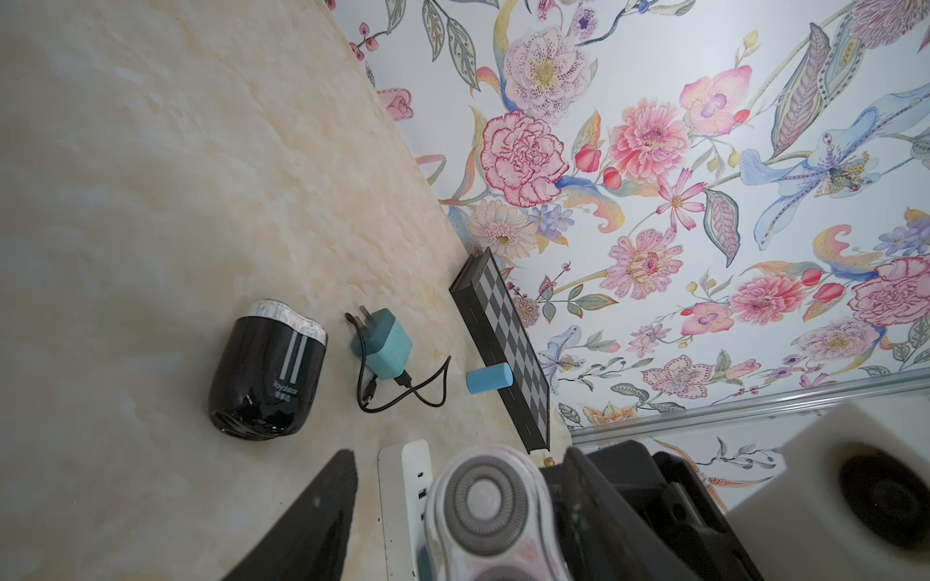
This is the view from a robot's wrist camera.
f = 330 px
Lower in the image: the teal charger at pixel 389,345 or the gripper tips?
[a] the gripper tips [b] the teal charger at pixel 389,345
[a]
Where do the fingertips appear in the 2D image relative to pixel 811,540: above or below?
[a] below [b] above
[b]
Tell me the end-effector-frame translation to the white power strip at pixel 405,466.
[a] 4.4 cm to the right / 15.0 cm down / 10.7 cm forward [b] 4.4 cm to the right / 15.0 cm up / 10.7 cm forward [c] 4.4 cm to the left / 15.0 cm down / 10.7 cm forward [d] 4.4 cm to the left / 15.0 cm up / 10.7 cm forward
[c]
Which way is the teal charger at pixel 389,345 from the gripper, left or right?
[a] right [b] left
[b]
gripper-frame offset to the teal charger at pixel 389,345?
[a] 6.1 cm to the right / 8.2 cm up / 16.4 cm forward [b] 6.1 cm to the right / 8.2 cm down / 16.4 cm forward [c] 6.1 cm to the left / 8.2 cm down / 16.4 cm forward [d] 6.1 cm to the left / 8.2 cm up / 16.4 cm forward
[c]
